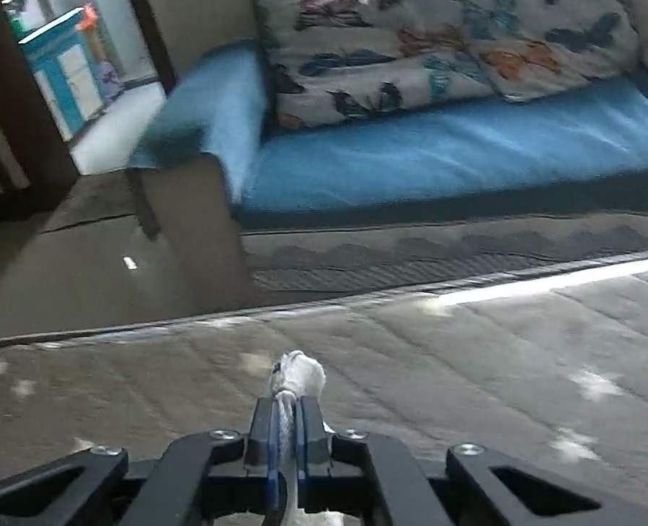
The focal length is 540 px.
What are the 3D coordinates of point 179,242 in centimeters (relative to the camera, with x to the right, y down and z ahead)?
(-34.1, -5.0, 123.9)

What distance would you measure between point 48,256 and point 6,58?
919 mm

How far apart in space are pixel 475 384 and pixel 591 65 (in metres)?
1.433

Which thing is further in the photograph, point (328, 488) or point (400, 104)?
point (400, 104)

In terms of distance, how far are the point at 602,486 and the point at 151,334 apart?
13.87 inches

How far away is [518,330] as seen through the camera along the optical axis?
35.3 centimetres

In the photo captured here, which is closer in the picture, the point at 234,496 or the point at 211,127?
the point at 234,496

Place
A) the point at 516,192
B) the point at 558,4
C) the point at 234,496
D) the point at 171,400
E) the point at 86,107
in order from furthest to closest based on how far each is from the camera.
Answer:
the point at 86,107 > the point at 558,4 > the point at 516,192 > the point at 171,400 > the point at 234,496

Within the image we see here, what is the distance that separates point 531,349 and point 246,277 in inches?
38.81

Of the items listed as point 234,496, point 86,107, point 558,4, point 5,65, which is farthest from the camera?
point 86,107

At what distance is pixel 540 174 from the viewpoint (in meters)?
1.085

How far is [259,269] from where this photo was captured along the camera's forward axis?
1229 mm

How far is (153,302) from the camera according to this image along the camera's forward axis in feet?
5.211

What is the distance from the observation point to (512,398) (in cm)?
31.3

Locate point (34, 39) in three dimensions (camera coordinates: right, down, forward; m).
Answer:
(-1.558, -1.252, 2.460)

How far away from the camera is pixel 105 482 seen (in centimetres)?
7.5

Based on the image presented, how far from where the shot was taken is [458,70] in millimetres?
1411

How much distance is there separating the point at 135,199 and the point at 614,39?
143.3 cm

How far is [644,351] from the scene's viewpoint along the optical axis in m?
0.312

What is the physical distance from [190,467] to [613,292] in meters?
0.362

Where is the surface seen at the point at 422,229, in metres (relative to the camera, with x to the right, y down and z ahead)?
(0.210, -0.072, 1.128)

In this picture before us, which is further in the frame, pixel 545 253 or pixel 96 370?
pixel 545 253

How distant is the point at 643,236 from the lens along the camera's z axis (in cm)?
109.6
